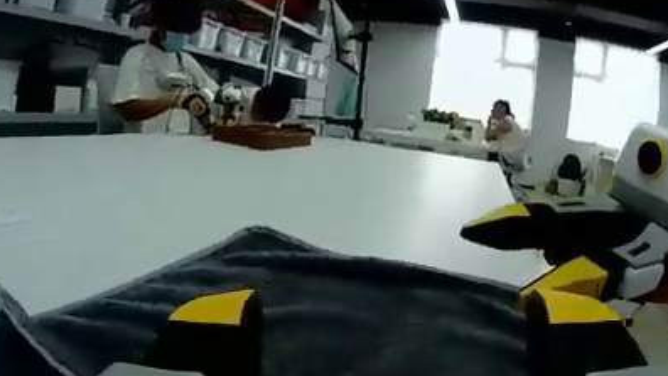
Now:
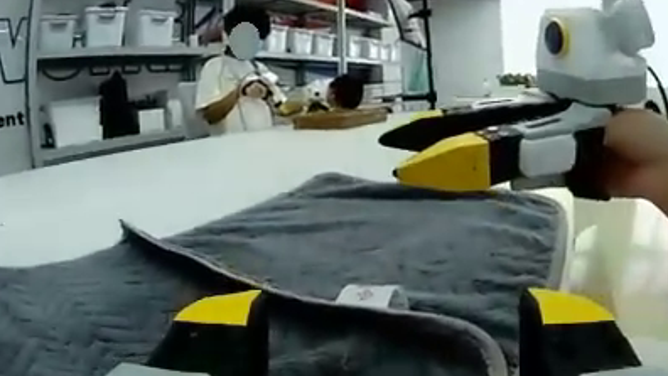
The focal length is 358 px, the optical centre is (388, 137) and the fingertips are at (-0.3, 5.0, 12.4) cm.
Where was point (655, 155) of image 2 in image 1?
out of view
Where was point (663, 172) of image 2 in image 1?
out of view
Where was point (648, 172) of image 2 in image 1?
out of view
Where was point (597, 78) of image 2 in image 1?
out of view
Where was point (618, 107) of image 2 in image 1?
out of view
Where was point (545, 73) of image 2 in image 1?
[631, 187]
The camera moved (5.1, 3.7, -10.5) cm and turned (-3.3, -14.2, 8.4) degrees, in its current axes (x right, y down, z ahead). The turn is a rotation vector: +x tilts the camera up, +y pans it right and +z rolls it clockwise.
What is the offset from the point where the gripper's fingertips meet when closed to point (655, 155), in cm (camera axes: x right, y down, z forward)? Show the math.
Same point in image 1: out of view, so can't triangulate
Estimated depth ≈ 18.8 cm
Right of the camera ≈ 17.6 cm
Down from the camera ≈ 1.2 cm
From the fingertips = (right, down, depth) − fingertips = (17.6, 1.2, 18.8) − (-0.3, 5.0, 12.4) = (17.9, -3.8, 6.4) cm
Would the fingertips close on that exact spot? no
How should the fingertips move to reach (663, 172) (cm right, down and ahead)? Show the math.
Same point in image 1: out of view, so can't triangulate
Estimated depth ≈ 18.8 cm
Right of the camera ≈ 18.6 cm
Down from the camera ≈ 2.4 cm
From the fingertips = (right, down, depth) − fingertips = (18.6, 2.4, 18.8) − (-0.3, 5.0, 12.4) = (18.9, -2.6, 6.4) cm
Would the fingertips close on that exact spot? no
